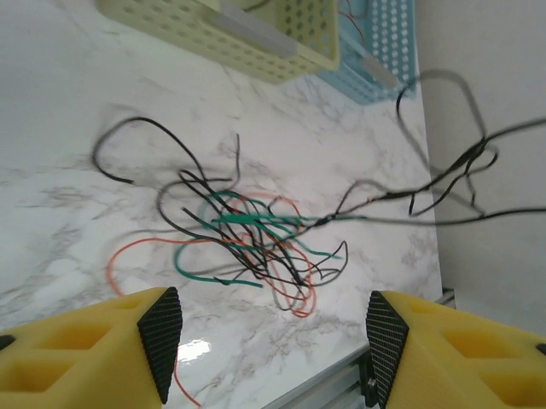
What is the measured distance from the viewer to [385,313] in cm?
8.2

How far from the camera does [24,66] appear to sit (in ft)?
0.711

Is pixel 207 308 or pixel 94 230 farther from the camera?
pixel 207 308

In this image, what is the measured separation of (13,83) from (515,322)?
34.17 inches

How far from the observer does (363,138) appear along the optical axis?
52.4cm

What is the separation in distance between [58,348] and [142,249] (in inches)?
8.07

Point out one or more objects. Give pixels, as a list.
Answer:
- cables (247, 239)

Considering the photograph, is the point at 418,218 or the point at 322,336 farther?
the point at 418,218

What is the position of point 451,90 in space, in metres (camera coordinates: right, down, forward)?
(0.409, -0.257, 0.749)

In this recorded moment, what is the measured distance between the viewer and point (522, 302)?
0.662 metres

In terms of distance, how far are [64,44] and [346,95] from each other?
372 millimetres

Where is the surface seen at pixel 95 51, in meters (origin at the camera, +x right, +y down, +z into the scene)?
(-0.133, -0.115, 0.249)

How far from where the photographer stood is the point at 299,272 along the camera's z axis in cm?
38.8

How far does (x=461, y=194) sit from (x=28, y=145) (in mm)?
781

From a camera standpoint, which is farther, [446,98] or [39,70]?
[446,98]

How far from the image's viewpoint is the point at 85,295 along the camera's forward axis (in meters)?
0.230

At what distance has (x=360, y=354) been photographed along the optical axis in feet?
1.521

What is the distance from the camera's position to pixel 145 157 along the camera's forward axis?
270 mm
